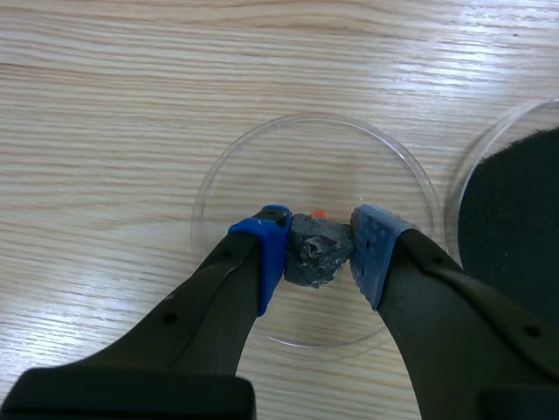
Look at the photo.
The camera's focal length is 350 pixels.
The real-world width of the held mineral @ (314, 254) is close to 0.024 metres.
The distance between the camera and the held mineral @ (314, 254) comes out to 0.130 metres.
